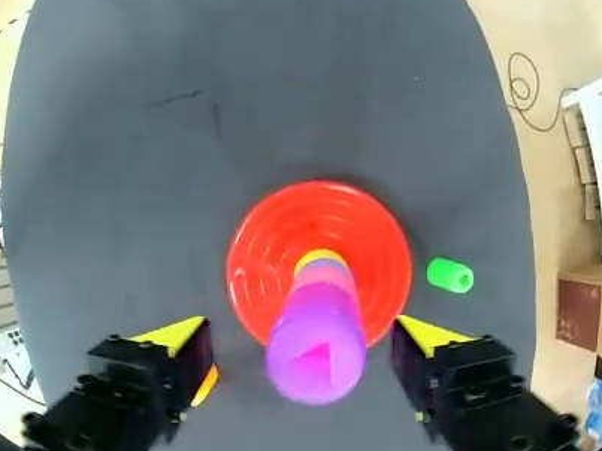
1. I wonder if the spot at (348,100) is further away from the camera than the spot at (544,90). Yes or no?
no
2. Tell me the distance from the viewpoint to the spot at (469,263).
Roughly 30.0 cm.
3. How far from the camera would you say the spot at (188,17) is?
Close to 29.8 cm.
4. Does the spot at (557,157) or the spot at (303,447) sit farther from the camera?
I think the spot at (557,157).
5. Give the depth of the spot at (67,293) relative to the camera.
It's 30.5 cm away.
